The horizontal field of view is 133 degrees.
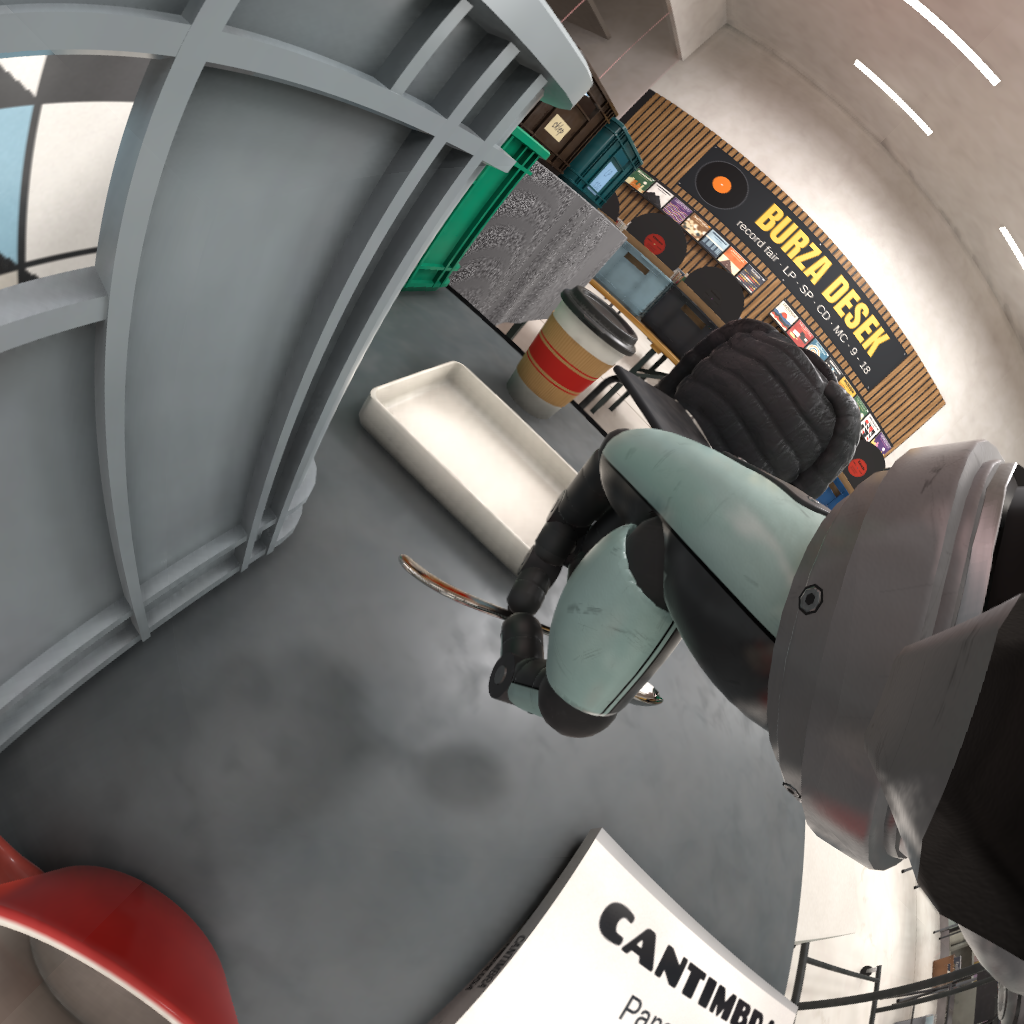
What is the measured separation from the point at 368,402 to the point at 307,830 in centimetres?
23.3

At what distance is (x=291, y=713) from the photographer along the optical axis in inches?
5.85

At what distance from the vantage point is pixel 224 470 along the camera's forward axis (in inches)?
4.22

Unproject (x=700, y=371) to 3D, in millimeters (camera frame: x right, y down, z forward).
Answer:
(622, -464, 1314)

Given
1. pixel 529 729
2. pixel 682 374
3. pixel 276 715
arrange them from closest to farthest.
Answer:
pixel 276 715 → pixel 529 729 → pixel 682 374

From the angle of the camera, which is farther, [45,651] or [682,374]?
[682,374]

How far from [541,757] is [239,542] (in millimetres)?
177

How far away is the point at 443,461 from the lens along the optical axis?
0.976 ft

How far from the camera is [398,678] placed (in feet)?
0.619

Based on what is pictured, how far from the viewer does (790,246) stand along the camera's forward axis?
14.369ft

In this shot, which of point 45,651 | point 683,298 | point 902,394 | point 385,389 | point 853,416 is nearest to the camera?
point 45,651

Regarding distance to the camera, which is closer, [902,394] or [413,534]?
[413,534]

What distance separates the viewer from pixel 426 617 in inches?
8.63

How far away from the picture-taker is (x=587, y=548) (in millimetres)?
168

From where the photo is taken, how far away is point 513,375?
0.425m

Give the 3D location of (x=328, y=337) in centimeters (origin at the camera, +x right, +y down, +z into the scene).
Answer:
(-4.3, -4.1, 9.3)

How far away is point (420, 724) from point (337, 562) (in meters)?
0.088

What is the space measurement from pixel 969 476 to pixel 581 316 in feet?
1.164

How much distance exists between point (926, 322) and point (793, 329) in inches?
88.27

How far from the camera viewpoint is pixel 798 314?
474.7cm

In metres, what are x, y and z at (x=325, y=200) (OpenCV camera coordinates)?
(-0.035, -0.058, 0.062)

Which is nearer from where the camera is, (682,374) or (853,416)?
(853,416)

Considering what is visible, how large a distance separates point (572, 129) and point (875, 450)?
188.4 centimetres
